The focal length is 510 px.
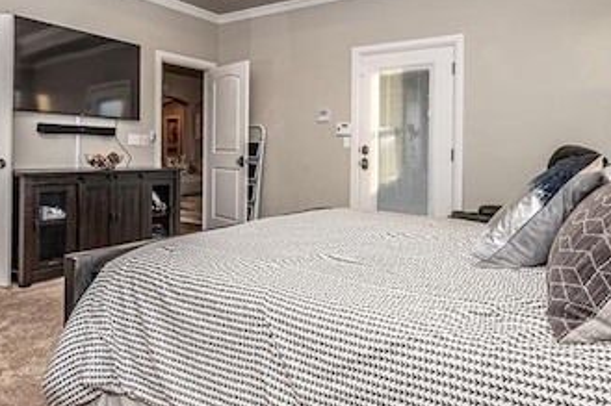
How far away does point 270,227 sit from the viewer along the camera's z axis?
2481 mm

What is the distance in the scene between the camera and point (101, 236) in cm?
413

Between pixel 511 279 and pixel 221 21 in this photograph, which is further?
pixel 221 21

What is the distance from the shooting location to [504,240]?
1875 mm

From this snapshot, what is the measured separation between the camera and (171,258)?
1.76m

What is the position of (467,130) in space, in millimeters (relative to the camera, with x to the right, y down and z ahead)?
(1351, -640, 4495)

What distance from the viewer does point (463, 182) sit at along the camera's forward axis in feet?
14.9

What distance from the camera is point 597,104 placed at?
13.2 feet

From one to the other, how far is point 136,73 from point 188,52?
34.0 inches

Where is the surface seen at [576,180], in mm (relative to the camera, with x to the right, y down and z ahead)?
(871, -84, 1775)

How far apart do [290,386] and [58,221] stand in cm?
314

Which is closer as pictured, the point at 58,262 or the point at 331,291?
the point at 331,291

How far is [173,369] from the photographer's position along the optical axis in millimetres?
1519

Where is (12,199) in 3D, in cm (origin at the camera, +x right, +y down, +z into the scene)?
(-222, -3, 368)

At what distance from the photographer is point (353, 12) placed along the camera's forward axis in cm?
491

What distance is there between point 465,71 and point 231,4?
2.49 m

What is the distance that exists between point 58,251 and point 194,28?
113 inches

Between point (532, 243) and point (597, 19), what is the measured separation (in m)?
3.01

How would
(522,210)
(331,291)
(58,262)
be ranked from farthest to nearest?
(58,262) > (522,210) > (331,291)

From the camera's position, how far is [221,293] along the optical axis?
1.49 meters

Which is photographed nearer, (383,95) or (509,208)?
(509,208)

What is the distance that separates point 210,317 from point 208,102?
455 cm

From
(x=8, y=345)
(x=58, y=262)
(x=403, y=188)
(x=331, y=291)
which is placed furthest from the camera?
(x=403, y=188)
